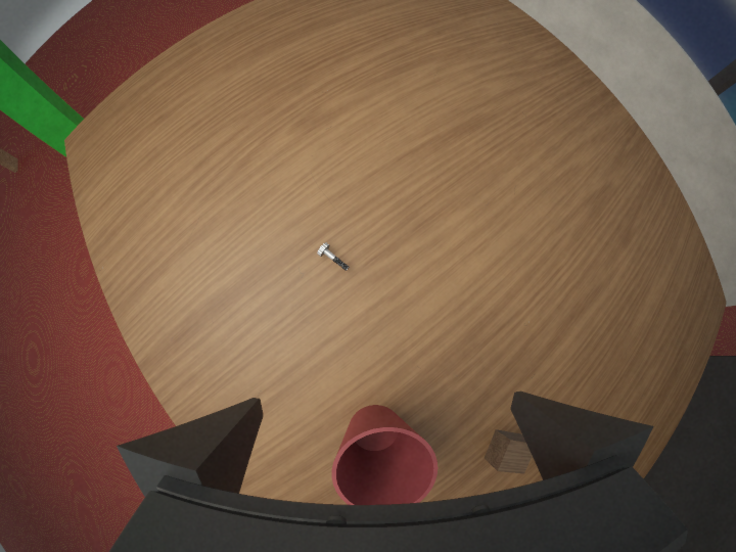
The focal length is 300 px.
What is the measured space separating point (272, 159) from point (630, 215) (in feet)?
1.652

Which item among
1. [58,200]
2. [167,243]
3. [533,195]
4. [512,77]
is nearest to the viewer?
[167,243]

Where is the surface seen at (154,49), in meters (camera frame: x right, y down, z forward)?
(-1.223, -1.300, 1.091)

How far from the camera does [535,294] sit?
30.4cm

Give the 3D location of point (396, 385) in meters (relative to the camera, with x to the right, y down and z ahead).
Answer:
(0.027, 0.107, 0.282)

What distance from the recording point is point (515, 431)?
0.916 ft

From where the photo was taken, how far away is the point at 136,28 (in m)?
1.131

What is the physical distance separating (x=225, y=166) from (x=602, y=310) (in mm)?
493

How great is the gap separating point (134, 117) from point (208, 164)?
191 millimetres

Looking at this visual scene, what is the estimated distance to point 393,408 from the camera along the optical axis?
278mm

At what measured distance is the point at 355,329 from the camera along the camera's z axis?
11.34 inches

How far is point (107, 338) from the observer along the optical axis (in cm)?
86.5

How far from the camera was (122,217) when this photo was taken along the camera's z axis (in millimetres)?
291

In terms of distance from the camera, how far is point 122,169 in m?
0.301

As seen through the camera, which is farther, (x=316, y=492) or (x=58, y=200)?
(x=58, y=200)

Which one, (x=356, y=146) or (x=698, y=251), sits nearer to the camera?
(x=356, y=146)

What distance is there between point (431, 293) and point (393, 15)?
442mm

